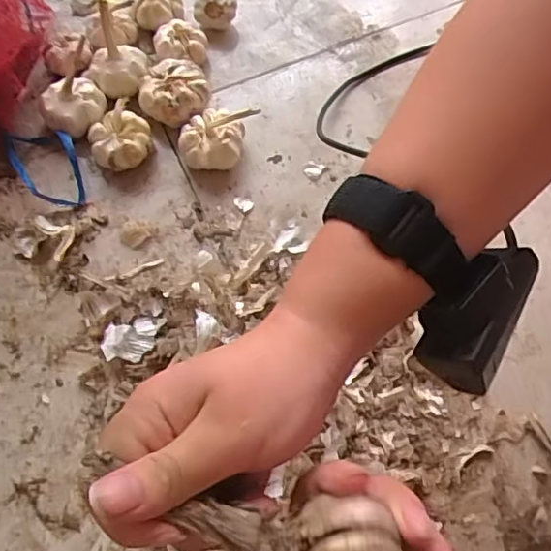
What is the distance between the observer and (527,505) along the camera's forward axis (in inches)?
17.01

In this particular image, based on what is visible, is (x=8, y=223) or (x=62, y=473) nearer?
(x=62, y=473)

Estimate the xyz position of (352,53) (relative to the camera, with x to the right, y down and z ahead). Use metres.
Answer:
(0.077, -0.222, 0.577)

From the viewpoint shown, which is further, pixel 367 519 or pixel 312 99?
pixel 312 99

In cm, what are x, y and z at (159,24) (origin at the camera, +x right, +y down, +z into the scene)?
(-11.4, -24.6, 55.8)

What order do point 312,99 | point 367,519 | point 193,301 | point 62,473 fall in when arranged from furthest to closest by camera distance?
point 312,99 > point 193,301 > point 62,473 > point 367,519

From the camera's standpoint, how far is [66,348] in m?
0.459

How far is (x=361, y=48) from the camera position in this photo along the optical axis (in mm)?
579

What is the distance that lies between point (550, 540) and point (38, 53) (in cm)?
57.9

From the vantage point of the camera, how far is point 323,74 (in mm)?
561

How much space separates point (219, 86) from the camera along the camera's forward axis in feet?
1.810

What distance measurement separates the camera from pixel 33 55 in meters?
0.529

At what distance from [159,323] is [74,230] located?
113 mm

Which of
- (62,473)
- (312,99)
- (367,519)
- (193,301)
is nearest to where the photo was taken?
(367,519)

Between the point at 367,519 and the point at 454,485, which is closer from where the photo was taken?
the point at 367,519

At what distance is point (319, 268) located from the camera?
24.2 cm

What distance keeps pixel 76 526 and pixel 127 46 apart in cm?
40.4

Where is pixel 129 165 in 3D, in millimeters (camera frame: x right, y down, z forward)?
(-127, -96, 500)

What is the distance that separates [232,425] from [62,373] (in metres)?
0.286

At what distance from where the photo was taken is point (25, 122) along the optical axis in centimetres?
52.7

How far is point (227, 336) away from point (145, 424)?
241 mm

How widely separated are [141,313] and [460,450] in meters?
0.265

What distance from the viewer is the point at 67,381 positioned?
1.480 feet
